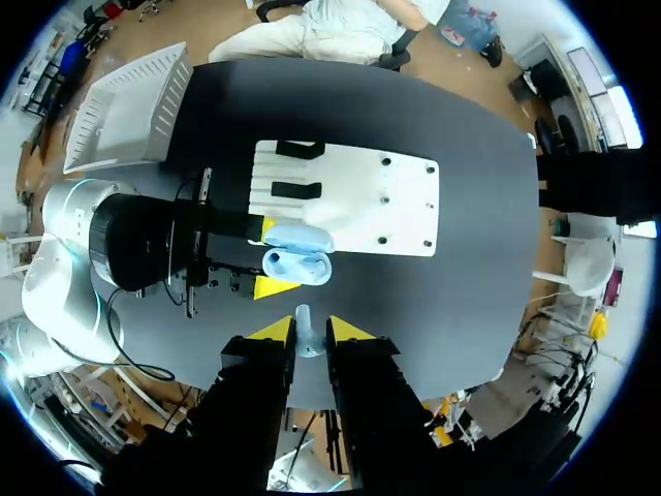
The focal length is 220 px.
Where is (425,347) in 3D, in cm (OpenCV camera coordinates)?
(20.3, 20.4, 34.7)

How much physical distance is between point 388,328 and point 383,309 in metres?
0.04

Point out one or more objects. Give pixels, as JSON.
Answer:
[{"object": "small pale earbud", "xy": [304, 315]}]

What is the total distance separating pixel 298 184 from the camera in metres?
0.31

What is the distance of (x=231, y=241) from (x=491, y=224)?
0.48 metres

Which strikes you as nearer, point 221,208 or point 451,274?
point 221,208

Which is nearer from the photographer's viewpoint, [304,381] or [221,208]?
[221,208]

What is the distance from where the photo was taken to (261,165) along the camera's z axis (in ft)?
1.00

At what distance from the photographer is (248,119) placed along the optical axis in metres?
0.31

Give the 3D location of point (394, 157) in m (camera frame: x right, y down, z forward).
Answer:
(0.118, -0.131, 0.312)

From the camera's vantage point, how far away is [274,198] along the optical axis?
30.8 cm

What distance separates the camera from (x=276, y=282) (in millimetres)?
166

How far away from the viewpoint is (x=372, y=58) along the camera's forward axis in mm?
526

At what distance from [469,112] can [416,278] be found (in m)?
0.37

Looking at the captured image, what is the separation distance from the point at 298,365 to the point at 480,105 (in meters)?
0.66

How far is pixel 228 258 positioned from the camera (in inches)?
12.58

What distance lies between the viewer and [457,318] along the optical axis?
1.135 feet
